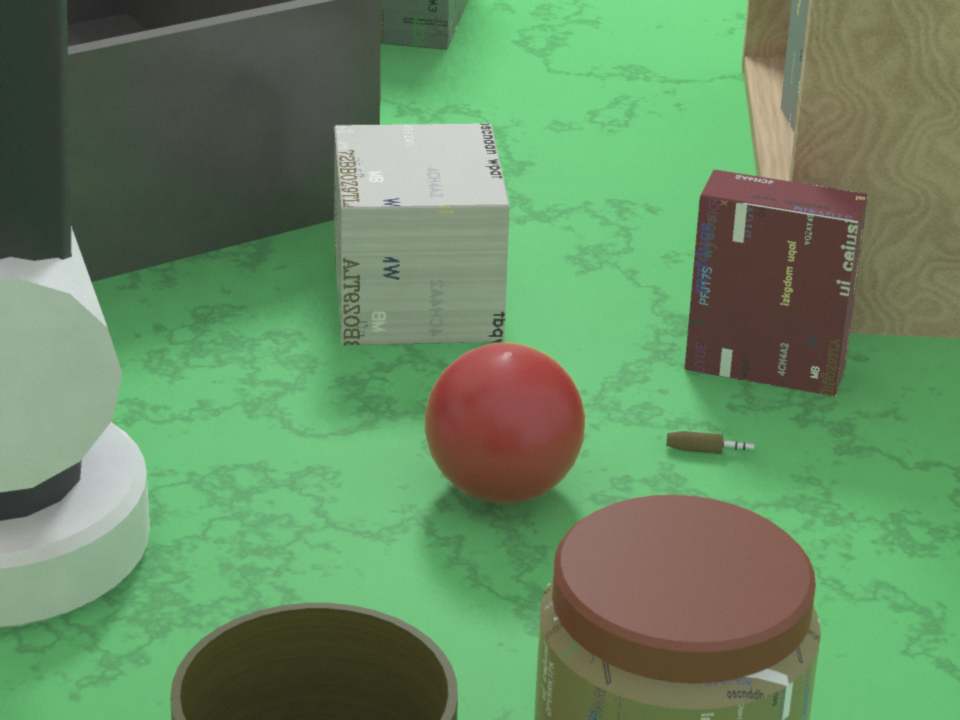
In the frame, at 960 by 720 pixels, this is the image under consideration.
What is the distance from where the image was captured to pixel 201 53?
1084 millimetres

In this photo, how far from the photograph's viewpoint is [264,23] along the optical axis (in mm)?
1096

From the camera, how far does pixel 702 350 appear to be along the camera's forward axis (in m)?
1.05

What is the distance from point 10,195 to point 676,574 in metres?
0.29

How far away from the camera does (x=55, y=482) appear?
88.4 cm

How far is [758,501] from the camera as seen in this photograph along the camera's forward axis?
0.97 m

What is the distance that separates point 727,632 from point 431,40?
0.76 metres

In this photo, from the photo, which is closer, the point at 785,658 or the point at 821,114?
the point at 785,658

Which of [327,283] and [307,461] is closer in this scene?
[307,461]

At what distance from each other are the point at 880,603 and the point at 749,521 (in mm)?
224

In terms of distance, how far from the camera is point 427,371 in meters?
1.05

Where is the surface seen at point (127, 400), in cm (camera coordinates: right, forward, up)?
(-15.7, 101.9, -1.8)

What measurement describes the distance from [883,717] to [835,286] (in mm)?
232

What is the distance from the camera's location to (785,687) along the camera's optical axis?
665 millimetres

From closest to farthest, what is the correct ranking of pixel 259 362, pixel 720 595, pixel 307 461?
pixel 720 595, pixel 307 461, pixel 259 362

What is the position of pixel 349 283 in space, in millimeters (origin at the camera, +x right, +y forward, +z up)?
(-60, 1048, 35)

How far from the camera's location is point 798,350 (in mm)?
1032

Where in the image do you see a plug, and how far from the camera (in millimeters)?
(704, 442), 991 millimeters

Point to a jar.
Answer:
[677,616]
